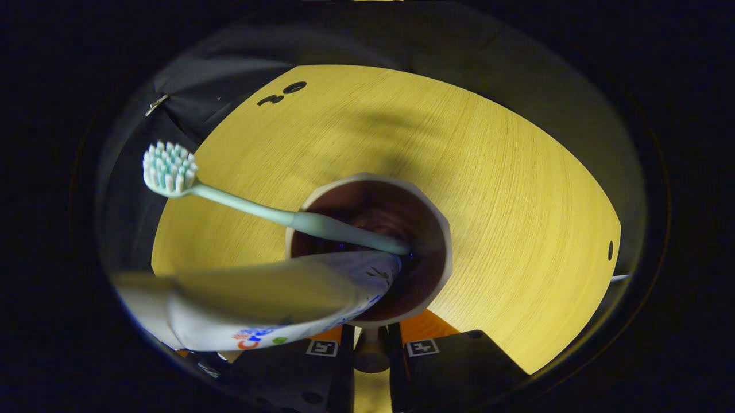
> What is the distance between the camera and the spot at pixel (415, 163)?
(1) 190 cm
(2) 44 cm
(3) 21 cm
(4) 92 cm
(3) 21 cm
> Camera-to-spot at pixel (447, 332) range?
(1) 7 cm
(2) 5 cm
(1) 7 cm
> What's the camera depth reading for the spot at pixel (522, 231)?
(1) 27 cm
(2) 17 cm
(2) 17 cm
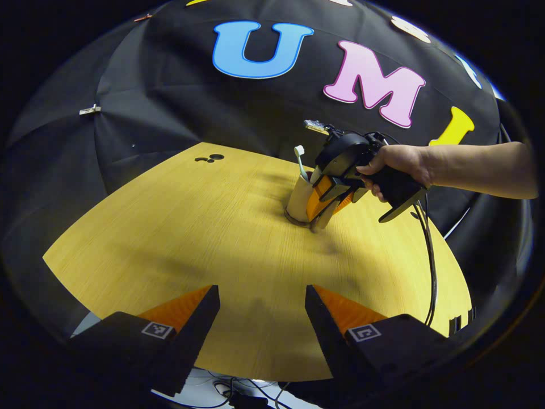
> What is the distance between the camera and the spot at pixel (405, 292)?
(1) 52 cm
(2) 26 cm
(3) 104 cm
(2) 26 cm
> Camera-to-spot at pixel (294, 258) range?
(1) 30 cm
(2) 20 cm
(1) 30 cm
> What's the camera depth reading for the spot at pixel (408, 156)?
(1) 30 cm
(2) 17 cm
(2) 17 cm
